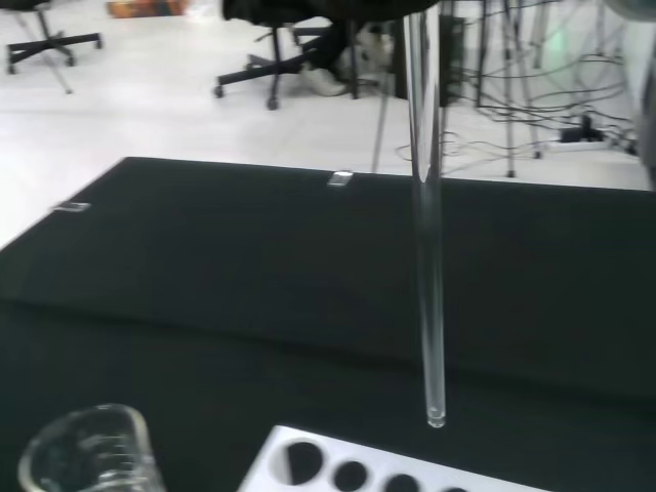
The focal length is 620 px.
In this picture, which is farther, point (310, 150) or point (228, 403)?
point (310, 150)

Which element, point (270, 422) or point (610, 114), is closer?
point (270, 422)

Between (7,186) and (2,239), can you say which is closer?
(2,239)

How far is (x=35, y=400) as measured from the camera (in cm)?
53.5

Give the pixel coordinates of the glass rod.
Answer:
(427, 236)

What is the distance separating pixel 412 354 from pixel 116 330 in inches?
11.15

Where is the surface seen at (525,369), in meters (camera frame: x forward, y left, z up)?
(0.517, -0.159, -0.101)

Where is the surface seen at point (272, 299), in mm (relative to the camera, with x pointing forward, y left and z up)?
(624, 59, -53)

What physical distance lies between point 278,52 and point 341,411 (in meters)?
3.075

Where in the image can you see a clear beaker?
(90, 451)

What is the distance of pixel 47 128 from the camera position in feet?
10.439

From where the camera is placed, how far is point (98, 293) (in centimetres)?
65.8

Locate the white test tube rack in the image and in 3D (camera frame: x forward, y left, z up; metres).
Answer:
[349,475], at (0.348, -0.010, -0.126)

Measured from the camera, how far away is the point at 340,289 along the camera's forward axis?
0.629 m

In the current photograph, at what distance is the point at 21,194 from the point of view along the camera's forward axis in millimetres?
2569

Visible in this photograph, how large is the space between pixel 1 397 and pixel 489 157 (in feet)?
7.719

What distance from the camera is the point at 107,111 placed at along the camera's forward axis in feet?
10.936

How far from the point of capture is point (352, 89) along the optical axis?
3300 mm

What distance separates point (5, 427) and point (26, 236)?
1.069 feet

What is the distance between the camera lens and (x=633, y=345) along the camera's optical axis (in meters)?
0.529
